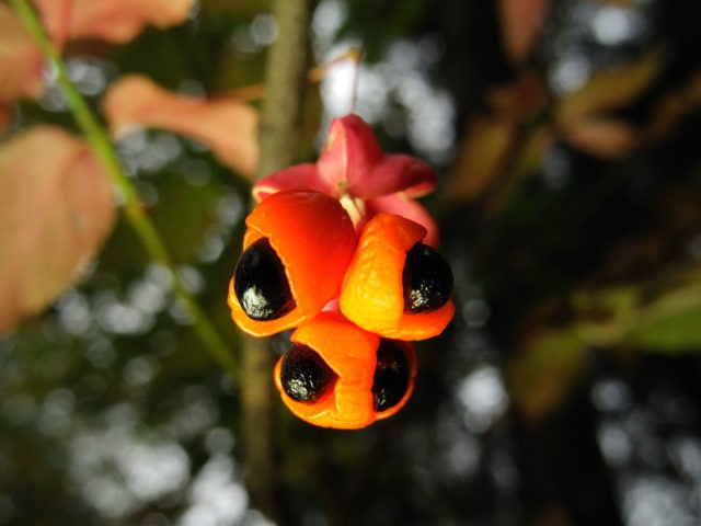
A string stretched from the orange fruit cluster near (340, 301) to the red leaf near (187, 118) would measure 0.05 meters.
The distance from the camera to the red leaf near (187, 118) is 0.11 meters.
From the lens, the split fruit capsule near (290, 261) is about 0.06 meters away.
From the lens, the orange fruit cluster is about 0.07 meters away.
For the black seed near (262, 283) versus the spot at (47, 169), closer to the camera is the black seed near (262, 283).
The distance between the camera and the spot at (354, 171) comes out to 0.07 meters.
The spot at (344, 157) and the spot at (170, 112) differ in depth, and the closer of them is the spot at (344, 157).
